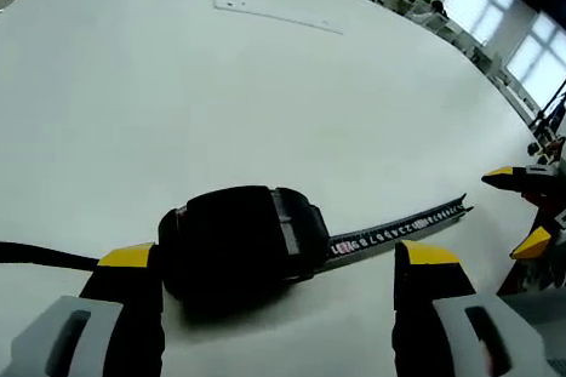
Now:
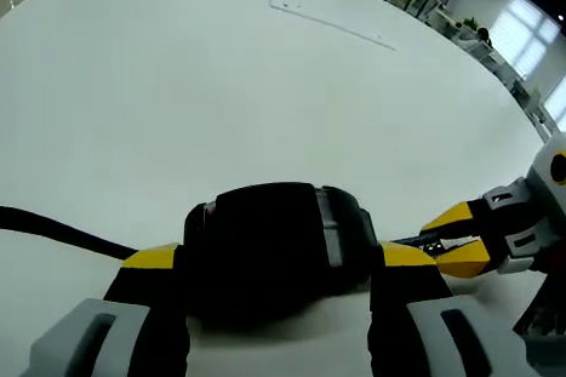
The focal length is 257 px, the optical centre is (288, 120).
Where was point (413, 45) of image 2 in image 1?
[366, 27]
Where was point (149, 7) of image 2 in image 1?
[100, 25]
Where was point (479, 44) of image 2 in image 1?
[434, 16]
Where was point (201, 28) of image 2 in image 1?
[152, 40]
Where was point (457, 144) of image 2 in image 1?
[419, 120]
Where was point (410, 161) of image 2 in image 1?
[372, 144]
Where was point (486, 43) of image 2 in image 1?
[441, 14]
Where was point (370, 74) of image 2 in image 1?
[324, 63]
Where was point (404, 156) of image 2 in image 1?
[366, 140]
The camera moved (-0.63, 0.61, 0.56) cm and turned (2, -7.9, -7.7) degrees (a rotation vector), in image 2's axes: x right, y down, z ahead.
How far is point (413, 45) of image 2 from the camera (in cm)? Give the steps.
Match in image 1: (366, 27)
Lens distortion: too large to triangulate
Depth by eye ≈ 61.5 cm
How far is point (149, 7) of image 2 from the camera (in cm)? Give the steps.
Match in image 1: (100, 25)
Lens distortion: too large to triangulate
Depth by eye ≈ 29.0 cm
